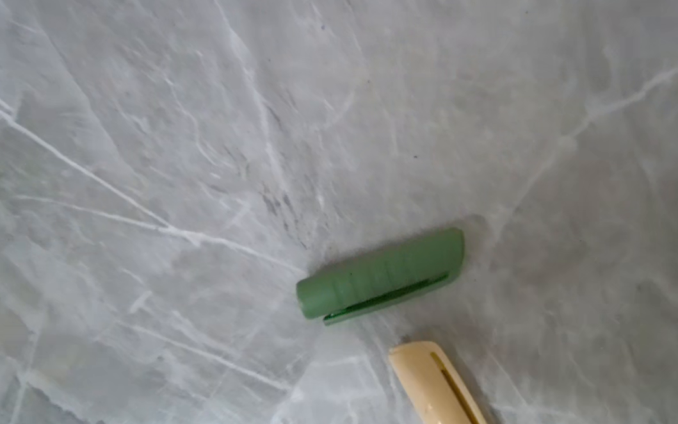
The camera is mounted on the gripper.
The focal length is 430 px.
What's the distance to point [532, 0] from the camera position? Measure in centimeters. roughly 15.1 centimeters
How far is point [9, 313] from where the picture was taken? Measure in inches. roughly 6.9 inches
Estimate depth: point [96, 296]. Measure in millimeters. roughly 169 millimeters
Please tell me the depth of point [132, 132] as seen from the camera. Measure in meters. roughly 0.173 meters
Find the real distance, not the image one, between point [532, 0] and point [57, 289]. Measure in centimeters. roughly 20.1 centimeters
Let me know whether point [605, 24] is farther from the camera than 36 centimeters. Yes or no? no
